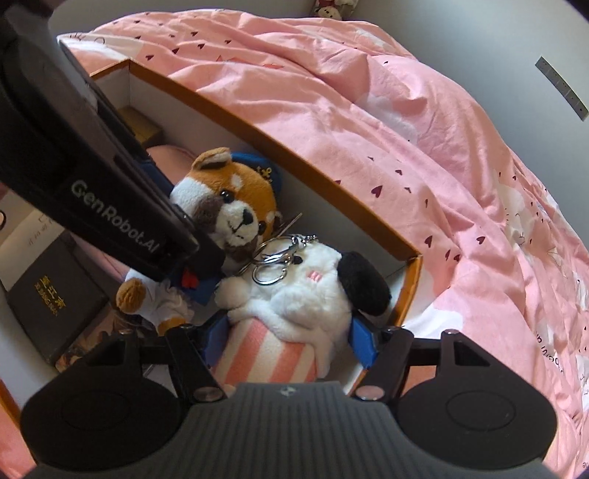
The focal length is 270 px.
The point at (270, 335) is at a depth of 12 cm.
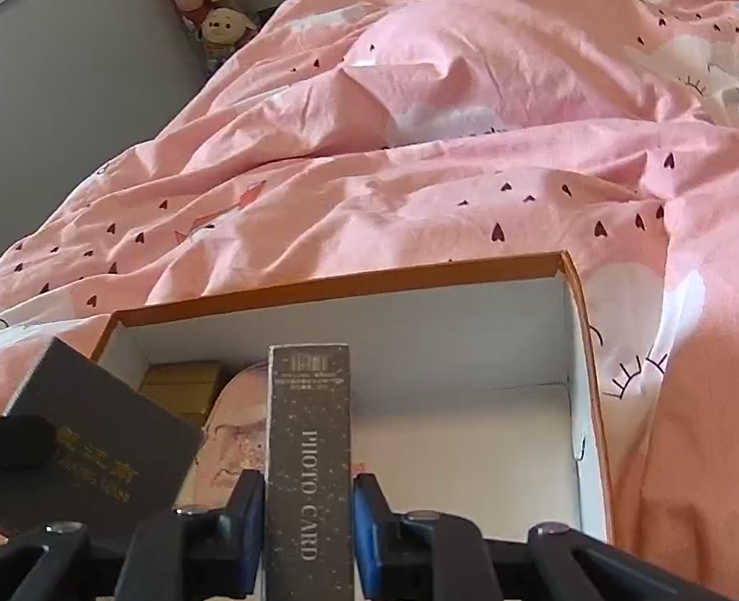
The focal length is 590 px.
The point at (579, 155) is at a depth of 51 cm.
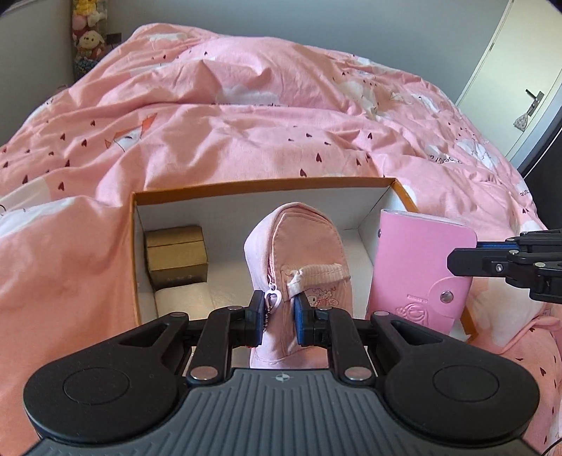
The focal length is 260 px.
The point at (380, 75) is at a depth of 95 cm.
